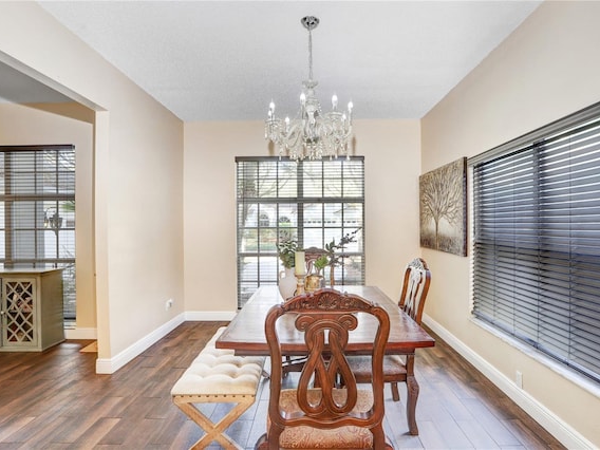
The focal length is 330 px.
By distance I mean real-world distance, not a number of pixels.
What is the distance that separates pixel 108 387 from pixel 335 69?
3.44 meters

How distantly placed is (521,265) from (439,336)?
1712 mm

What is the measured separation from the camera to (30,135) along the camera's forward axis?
402 cm

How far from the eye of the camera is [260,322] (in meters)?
2.06

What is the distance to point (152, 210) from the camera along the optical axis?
3837mm

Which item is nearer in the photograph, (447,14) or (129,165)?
(447,14)

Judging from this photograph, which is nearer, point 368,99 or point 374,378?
point 374,378

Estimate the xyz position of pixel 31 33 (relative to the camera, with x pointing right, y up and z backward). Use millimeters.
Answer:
(-1786, 1277, -2250)

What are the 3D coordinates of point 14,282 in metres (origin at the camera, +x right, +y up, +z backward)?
(-3.01, -0.61, -3.58)

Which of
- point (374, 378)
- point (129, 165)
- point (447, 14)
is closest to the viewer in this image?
point (374, 378)

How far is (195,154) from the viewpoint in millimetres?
4685

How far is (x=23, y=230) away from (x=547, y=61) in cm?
544

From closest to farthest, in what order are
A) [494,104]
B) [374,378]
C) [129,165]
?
[374,378] → [494,104] → [129,165]

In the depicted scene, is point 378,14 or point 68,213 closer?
point 378,14

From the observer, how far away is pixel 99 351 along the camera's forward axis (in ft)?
10.1

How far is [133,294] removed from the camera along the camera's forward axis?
3.44m

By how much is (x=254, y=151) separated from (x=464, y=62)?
278cm

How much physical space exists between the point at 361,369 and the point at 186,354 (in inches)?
86.7

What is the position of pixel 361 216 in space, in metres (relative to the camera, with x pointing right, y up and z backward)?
(0.88, 0.13, -4.58)

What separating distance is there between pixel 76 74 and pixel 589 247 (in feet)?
12.4

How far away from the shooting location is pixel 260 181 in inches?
183

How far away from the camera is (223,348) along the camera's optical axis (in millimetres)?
1722

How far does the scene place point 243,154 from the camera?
4648 millimetres
